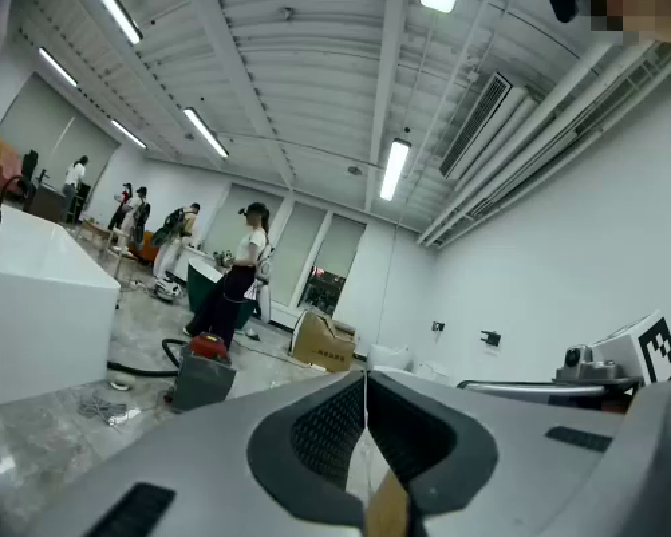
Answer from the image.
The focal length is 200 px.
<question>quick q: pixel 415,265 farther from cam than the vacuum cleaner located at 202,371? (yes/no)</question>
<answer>yes</answer>
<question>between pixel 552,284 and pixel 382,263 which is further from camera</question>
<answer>pixel 382,263</answer>
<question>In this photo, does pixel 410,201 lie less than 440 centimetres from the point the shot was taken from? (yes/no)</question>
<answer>yes</answer>
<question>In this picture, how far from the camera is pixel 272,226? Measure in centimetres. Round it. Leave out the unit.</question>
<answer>426</answer>
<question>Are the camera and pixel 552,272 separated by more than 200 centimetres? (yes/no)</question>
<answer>no</answer>
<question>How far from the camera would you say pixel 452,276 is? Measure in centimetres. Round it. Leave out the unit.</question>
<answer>276</answer>
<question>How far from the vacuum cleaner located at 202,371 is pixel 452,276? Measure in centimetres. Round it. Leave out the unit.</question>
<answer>310</answer>
